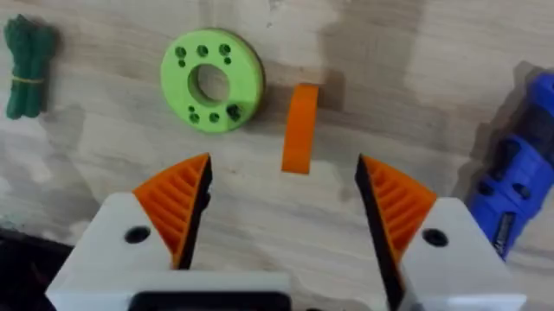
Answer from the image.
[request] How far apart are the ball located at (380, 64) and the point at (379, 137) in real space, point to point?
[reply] I don't see a ball.
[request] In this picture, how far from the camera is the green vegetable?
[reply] 28 cm
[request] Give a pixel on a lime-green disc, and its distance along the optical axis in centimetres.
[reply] (212, 79), 29 cm
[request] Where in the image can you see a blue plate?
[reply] This image doesn't seem to have a blue plate in it.
